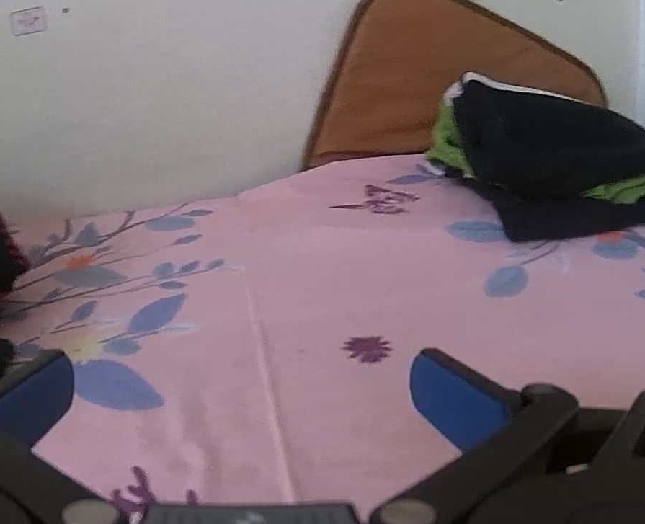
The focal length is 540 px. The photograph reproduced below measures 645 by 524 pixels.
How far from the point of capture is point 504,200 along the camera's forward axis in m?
0.38

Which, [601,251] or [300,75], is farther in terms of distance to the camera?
[300,75]

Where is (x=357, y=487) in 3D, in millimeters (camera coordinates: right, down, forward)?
(17, 96, 215)

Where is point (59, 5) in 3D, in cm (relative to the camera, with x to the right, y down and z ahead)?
(-23.7, -23.6, 41.0)

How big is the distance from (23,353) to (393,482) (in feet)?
0.79

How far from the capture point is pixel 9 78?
424mm

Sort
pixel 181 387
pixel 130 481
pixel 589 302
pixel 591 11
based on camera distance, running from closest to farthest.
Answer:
pixel 130 481 < pixel 181 387 < pixel 589 302 < pixel 591 11

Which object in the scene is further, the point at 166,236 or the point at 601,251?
the point at 166,236

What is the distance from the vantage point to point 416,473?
0.718 feet

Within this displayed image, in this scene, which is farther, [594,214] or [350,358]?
[594,214]

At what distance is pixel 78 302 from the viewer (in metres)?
0.36

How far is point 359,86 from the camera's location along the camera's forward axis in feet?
1.71

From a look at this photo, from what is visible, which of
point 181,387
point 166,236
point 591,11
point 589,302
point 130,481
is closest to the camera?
point 130,481

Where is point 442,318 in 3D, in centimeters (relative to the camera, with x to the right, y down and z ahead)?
(7.2, 3.4, 31.5)

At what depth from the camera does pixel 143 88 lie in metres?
0.47

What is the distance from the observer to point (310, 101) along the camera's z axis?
1.723 ft

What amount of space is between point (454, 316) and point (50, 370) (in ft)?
0.81

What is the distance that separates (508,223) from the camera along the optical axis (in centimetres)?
37.3

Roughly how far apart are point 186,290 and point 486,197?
0.856 ft

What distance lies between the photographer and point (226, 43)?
0.48 m

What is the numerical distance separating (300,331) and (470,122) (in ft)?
0.78

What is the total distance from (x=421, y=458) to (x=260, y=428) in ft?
0.25

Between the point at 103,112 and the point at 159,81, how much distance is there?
2.47 inches
